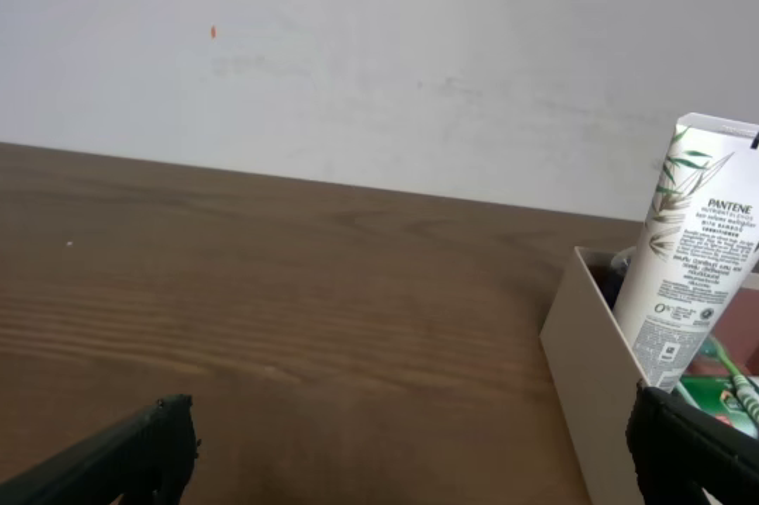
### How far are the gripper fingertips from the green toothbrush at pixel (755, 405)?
roughly 32.6cm

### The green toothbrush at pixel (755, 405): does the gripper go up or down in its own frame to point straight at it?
down

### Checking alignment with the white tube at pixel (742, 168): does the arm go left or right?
right

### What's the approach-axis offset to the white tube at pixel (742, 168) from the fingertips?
roughly 15.2cm

